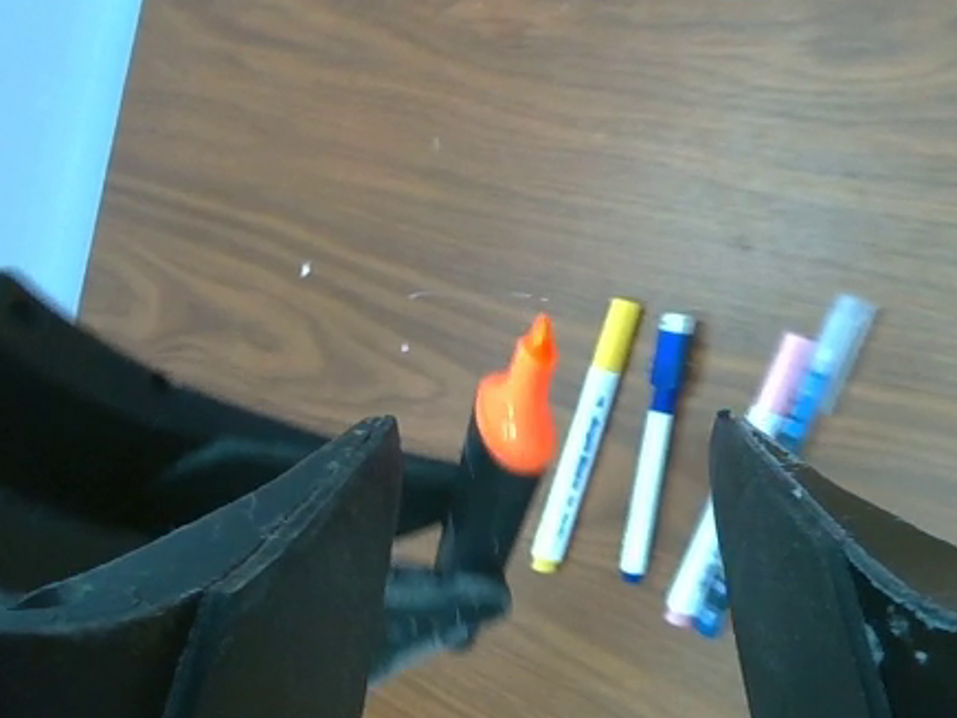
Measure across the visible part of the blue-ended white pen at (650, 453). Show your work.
True size: about 11.1 cm
Edge pixels: (625, 581), (679, 314)
Apparent size = sqrt((679 - 625)^2 + (581 - 314)^2) = 272 px
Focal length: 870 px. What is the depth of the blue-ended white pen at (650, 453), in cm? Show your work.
Depth = focal length * true size / apparent size = 870 * 11.1 / 272 = 35.5 cm
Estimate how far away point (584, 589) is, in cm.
37.0
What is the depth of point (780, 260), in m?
0.33
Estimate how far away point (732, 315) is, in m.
0.34
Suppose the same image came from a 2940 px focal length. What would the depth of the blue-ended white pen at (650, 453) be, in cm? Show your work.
Depth = focal length * true size / apparent size = 2940 * 11.1 / 272 = 120.0 cm
